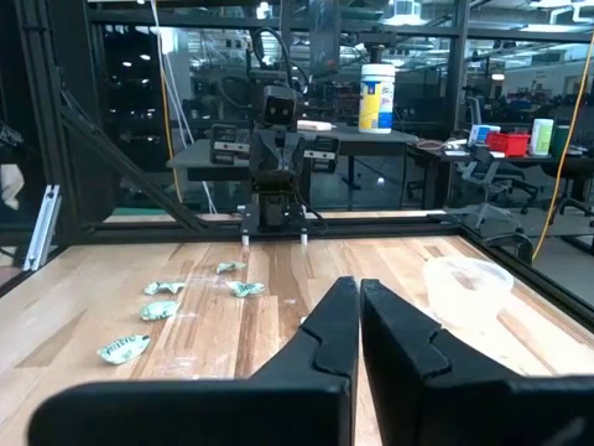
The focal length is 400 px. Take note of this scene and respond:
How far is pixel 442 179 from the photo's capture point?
270.7cm

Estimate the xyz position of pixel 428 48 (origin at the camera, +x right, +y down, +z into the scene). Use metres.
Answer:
(1.134, -1.491, 3.358)

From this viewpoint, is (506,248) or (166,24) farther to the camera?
(166,24)

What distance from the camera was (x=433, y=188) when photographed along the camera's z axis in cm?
277.6

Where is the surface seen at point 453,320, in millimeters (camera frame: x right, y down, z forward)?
(189, 117, 469)

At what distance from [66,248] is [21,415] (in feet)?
1.393

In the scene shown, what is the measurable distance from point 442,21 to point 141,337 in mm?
3697

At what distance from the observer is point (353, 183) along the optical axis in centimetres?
334.6

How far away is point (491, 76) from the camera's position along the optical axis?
136.27 inches

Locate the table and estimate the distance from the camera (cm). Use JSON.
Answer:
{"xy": [312, 275], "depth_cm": 60.8}

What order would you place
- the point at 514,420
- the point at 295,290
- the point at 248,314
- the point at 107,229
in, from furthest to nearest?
1. the point at 107,229
2. the point at 295,290
3. the point at 248,314
4. the point at 514,420

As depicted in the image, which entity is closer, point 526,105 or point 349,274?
point 349,274

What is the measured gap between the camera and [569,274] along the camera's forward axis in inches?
101.66

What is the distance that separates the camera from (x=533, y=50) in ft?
11.215

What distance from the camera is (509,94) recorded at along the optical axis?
11.471ft

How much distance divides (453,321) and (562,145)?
99.15 inches

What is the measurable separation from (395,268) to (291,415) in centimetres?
62.4

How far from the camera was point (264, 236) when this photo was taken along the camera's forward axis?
756 mm
